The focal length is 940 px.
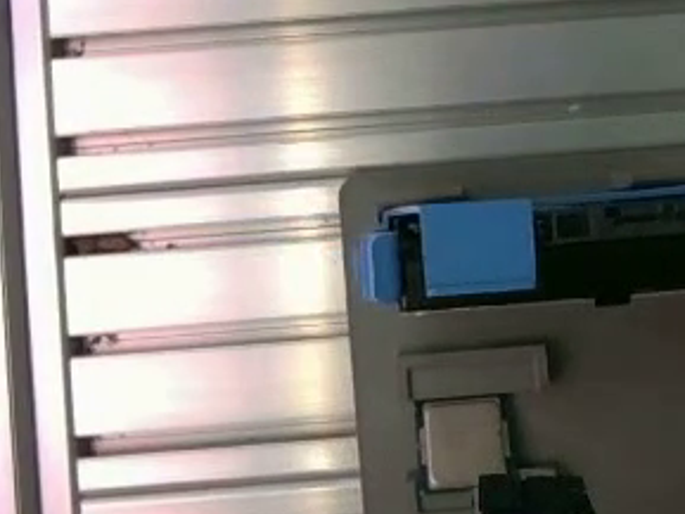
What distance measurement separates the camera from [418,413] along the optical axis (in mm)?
372

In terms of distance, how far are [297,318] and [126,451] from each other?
0.284ft

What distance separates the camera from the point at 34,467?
404mm

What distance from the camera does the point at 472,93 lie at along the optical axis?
37.3 cm

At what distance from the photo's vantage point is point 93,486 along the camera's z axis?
0.399 meters

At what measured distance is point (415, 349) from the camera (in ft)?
1.217

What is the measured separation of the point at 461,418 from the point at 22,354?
17.8cm

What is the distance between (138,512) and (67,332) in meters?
0.077

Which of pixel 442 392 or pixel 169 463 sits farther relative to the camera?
pixel 169 463

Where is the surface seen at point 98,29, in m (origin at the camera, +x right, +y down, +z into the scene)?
(-0.098, -0.093, 0.388)

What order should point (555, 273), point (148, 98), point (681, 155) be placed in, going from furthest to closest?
point (148, 98) > point (681, 155) > point (555, 273)

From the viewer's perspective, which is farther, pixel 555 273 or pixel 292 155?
pixel 292 155

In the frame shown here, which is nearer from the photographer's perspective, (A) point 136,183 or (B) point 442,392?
(B) point 442,392

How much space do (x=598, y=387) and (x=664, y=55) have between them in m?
0.136

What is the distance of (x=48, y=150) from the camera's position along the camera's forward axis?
391 mm

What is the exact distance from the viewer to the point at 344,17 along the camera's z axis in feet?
1.240

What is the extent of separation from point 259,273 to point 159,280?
0.131 ft

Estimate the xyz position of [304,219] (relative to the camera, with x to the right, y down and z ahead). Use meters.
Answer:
(-0.015, -0.016, 0.384)

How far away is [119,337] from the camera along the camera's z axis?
0.397 m

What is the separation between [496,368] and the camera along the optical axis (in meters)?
0.361

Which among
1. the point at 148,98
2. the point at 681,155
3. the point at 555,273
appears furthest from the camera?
the point at 148,98

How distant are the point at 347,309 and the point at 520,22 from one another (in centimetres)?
13.5

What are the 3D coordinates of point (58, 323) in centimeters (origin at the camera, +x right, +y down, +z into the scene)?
(-11.2, 2.5, 39.5)
